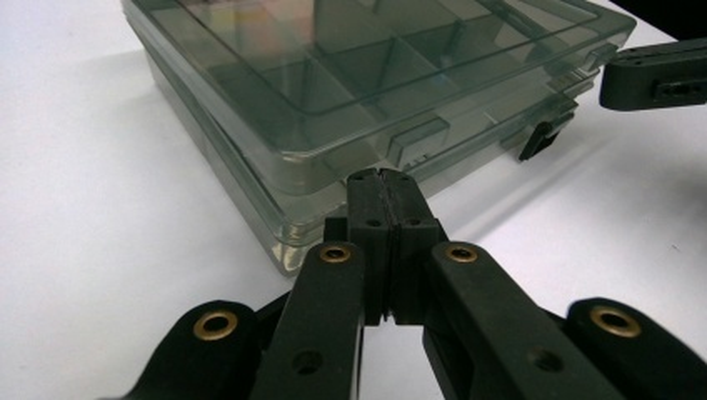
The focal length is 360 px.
Question: How far apart, point to point, are the point at <57, 334> and the point at <275, 202>? (Unit: centimeters) Digits only.
Answer: 8.1

Question: In terms of distance from the camera, by what margin does the point at <671, 254> exceed the point at <424, 277>? (Unit: centimeters) Digits only.
Answer: 10.6

Question: Find how much deeper the point at <489, 150> is than the point at <300, 225> in this image. (Unit: centimeters) Digits only.
Answer: 8.0

Question: Is the point at <275, 202> nearer to the point the photo was taken from than the point at <19, 215>? (yes/no)
Answer: yes

